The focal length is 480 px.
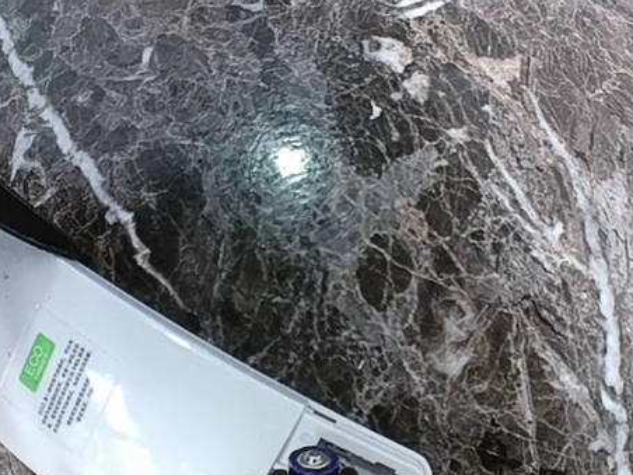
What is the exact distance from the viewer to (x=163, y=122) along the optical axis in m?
0.143

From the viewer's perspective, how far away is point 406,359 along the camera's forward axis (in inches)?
4.65

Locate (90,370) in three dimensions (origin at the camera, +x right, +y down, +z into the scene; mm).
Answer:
(-54, 32, 104)

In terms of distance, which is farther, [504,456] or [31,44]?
[31,44]

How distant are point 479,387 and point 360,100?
0.088m

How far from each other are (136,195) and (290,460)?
0.089 metres

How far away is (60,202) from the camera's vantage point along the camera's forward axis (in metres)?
0.139

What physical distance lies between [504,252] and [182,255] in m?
0.089

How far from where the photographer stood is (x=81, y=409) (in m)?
0.102

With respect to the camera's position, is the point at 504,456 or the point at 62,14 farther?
the point at 62,14

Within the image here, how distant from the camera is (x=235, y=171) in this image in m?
0.136

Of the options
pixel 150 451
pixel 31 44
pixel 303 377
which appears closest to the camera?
pixel 150 451

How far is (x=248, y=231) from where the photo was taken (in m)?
0.131

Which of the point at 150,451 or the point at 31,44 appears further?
the point at 31,44

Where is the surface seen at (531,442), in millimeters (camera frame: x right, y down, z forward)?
(56, 53, 109)

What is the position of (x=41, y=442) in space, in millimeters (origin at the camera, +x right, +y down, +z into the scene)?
(-70, 52, 101)

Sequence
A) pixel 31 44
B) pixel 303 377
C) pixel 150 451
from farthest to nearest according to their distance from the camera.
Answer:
pixel 31 44
pixel 303 377
pixel 150 451

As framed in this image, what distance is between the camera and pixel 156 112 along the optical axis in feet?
0.474

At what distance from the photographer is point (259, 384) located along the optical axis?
102 mm

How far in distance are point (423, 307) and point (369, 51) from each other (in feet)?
0.267

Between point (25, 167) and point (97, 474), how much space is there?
0.345 feet

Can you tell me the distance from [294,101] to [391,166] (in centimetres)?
3.6

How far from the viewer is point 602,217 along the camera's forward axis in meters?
0.124
